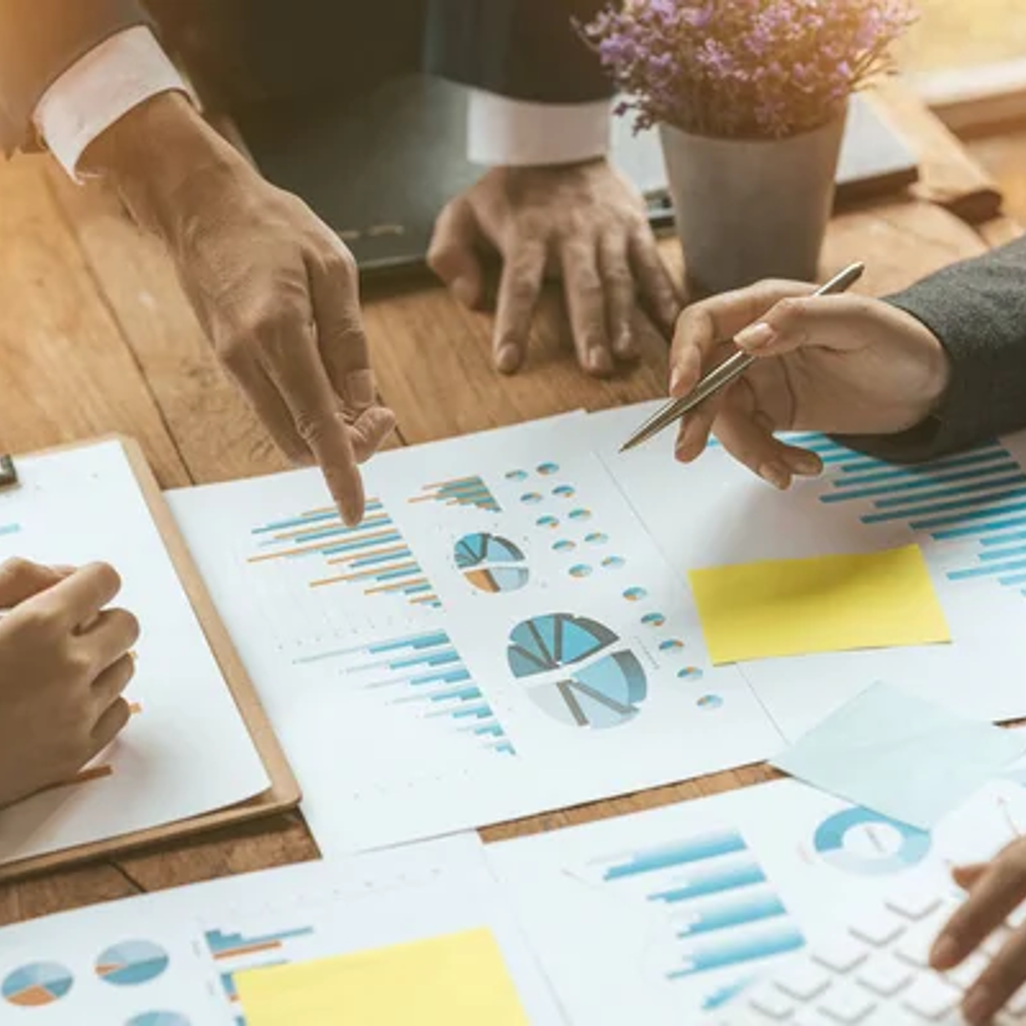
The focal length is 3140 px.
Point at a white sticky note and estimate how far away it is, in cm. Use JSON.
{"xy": [901, 755], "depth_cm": 126.0}
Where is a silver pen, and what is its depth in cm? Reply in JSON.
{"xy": [727, 373], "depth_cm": 139.9}
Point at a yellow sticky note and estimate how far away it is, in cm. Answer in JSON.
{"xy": [819, 606], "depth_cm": 135.1}
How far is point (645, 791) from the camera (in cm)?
125.8
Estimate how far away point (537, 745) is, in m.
1.281
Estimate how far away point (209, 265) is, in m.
1.417
